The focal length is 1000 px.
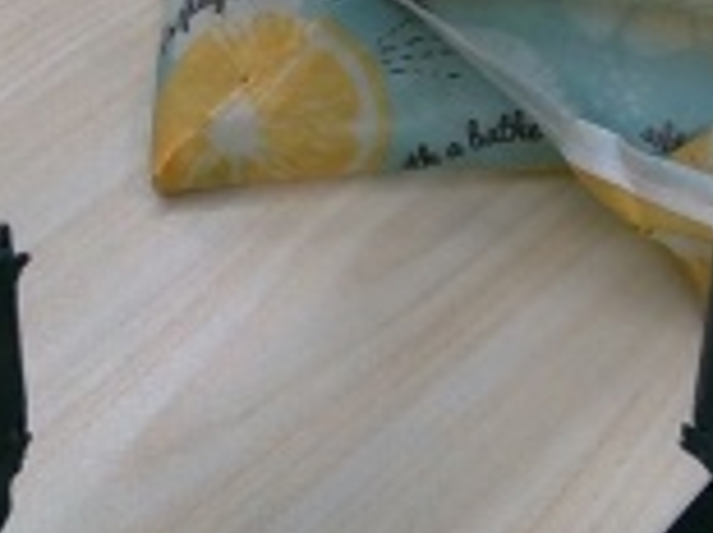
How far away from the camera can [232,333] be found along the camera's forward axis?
0.585ft

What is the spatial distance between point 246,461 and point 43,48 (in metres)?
0.092

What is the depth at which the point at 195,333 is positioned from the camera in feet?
0.583

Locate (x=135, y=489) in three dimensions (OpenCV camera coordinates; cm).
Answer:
(-3.7, 3.7, 16.7)

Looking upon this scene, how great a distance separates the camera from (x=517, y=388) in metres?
0.181

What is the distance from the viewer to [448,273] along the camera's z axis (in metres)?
0.187

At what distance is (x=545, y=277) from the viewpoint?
18.9 centimetres

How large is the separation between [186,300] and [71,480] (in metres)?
0.037

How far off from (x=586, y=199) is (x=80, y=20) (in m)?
0.107

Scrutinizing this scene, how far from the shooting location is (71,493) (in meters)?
0.165

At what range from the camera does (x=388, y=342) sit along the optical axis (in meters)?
0.181

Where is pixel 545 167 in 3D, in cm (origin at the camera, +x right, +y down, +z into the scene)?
(3.6, -1.9, 19.7)

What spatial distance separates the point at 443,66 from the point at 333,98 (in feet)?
0.072

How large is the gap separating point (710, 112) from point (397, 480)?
3.49 inches

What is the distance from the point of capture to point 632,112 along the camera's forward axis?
0.607ft

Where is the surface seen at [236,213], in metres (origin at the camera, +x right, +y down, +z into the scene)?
(-0.023, -0.010, 0.187)

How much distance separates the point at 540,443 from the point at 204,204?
0.074m

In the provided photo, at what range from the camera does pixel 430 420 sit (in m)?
0.177
